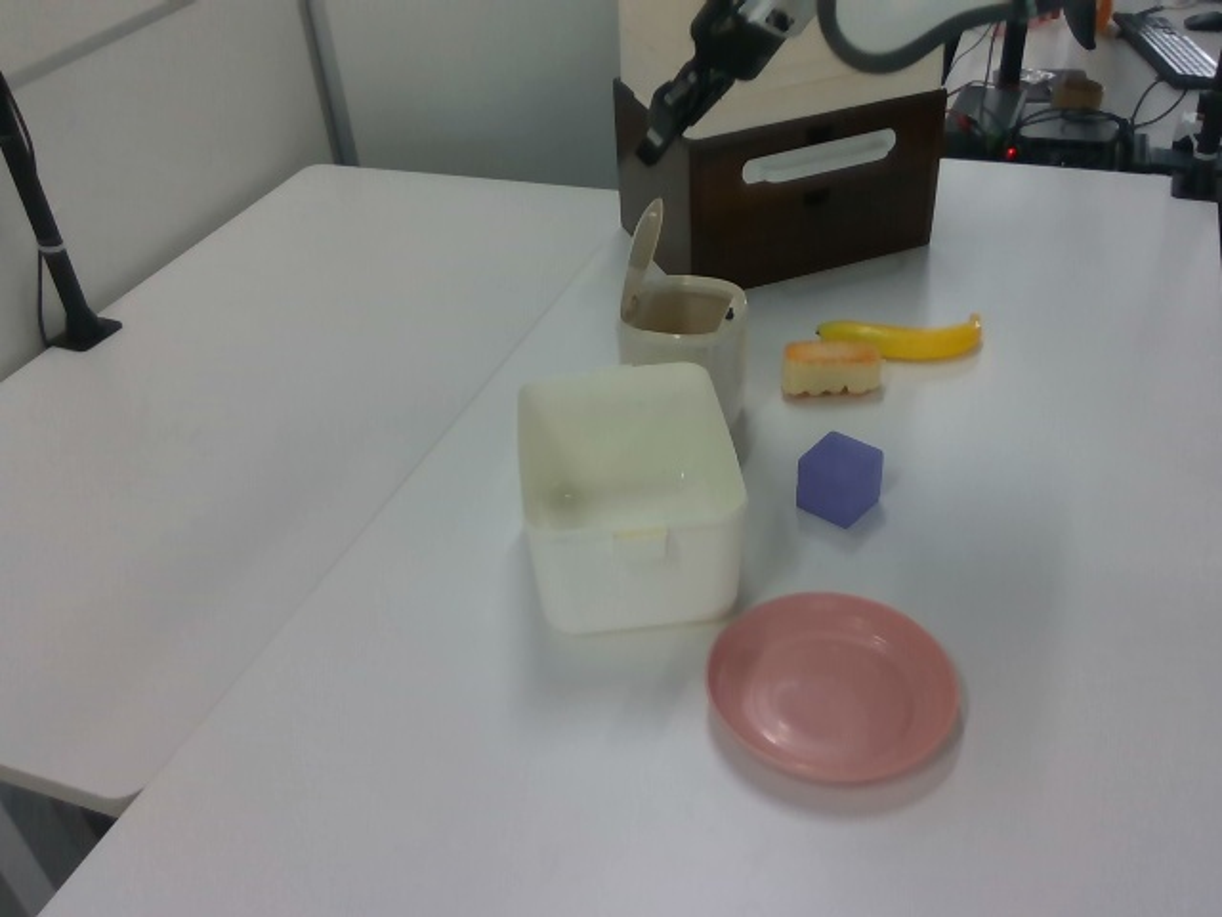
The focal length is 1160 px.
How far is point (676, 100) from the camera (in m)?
1.019
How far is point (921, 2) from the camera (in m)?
0.827
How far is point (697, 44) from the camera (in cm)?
100.7
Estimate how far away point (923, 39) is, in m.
0.844
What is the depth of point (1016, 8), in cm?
81.8
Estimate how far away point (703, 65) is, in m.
1.010
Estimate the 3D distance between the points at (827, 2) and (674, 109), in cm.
19.0
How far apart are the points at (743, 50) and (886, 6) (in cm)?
18.2
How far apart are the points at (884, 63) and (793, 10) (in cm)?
13.1
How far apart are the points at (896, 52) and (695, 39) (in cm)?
21.6
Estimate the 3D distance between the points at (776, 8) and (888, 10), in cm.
14.6
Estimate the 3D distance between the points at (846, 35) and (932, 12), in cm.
6.2
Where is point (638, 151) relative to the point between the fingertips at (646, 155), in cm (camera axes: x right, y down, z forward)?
-0.8, 0.0, -1.2
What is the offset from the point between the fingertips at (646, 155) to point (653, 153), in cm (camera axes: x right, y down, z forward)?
0.7, 0.2, -1.6
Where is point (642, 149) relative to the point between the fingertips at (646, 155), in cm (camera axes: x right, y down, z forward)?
-0.4, -0.1, -1.7
